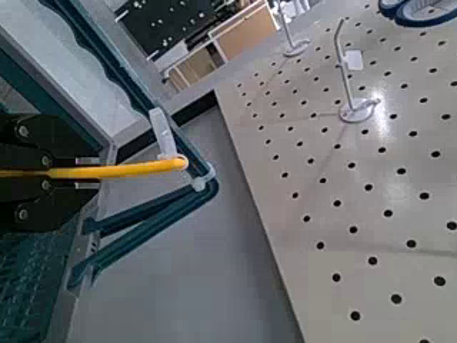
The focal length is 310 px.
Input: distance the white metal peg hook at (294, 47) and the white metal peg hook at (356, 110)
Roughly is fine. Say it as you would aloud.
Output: one hundred seventy-five millimetres
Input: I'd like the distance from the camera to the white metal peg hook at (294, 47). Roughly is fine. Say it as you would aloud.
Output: four hundred forty millimetres
